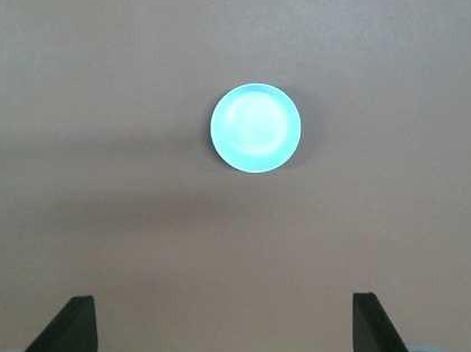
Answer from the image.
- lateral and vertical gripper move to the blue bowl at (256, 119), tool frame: right by 1.9 centimetres, up by 4.1 centimetres
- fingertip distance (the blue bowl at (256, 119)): 44.5 centimetres
